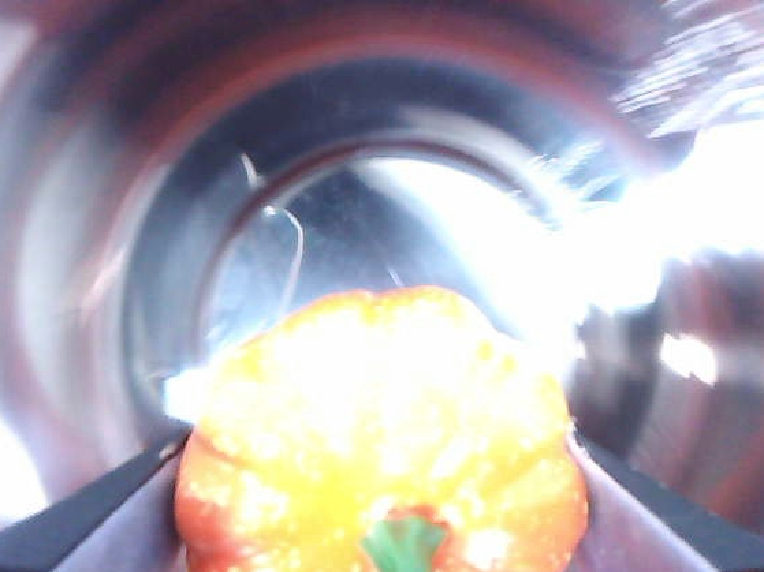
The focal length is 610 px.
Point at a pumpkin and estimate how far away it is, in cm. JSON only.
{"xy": [380, 464], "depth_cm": 10.1}
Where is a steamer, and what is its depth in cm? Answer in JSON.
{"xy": [340, 231], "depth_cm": 21.2}
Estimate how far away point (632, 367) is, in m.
0.200
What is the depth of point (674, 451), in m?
0.186
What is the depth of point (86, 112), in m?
0.149
